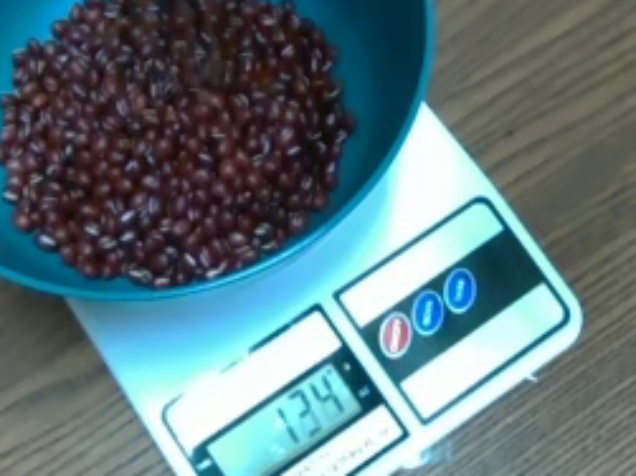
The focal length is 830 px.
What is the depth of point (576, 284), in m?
0.316
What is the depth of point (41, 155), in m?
0.284
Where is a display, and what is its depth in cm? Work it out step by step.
Location: (312, 408)
Edge pixels: (223, 471), (348, 385)
Span in the image = √((348 − 223)² + (471 − 385)²) = 152 px
Actual span ≈ 5.3 cm
Depth = focal length × actual span ÷ span in the image = 830 × 5.3 ÷ 152 = 28.9 cm
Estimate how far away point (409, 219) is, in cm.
30.2
